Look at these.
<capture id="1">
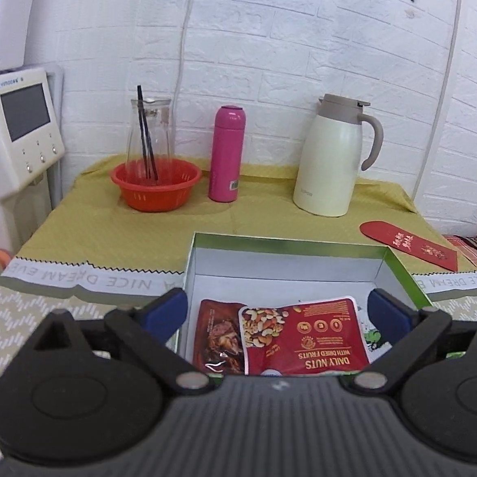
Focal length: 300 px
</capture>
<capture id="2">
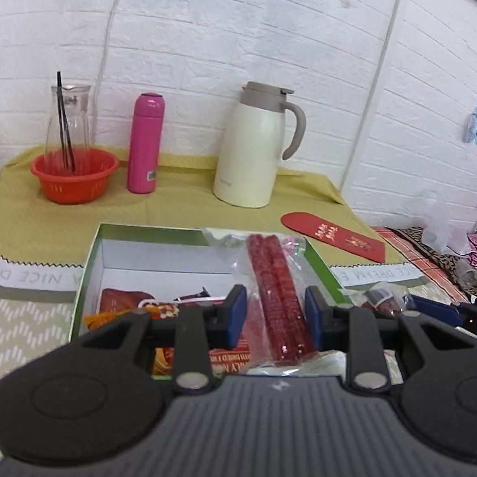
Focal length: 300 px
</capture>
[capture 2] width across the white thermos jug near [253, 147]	151 mm.
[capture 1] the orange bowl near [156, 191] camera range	498 mm.
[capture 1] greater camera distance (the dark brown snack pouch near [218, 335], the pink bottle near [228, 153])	The pink bottle.
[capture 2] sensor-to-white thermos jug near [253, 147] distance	599 mm.
